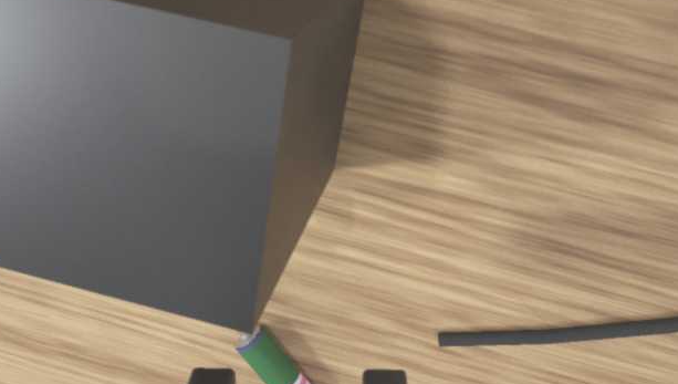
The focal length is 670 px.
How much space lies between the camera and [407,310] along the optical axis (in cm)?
19.9

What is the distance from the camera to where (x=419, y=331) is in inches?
7.92

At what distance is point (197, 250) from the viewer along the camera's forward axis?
114mm

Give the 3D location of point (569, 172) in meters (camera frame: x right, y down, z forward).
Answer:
(0.058, -0.005, 0.170)

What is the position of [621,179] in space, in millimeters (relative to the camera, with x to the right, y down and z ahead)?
(71, -3, 169)

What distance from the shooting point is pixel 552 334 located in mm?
188

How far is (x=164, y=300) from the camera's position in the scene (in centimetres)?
12.0

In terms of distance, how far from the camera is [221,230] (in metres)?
0.11

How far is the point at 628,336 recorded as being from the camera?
0.18 metres

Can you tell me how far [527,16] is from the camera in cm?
15.6

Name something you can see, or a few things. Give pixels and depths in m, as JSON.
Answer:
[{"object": "block", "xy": [110, 101], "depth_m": 0.105}]
